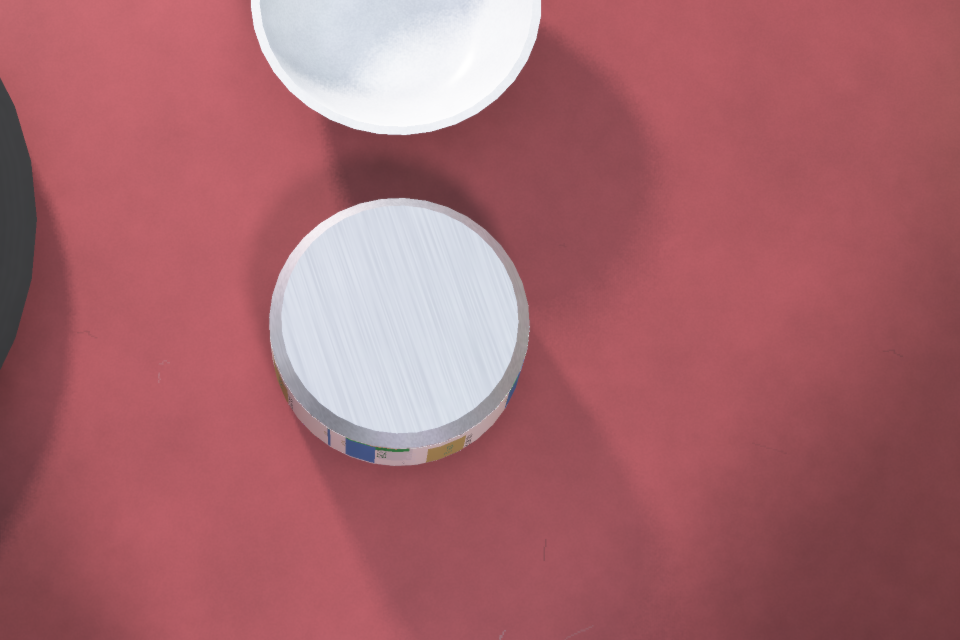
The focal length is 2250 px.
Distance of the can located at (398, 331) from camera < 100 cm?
yes
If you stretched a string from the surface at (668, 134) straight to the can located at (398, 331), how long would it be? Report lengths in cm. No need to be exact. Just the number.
13
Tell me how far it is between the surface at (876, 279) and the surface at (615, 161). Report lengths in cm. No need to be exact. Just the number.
10
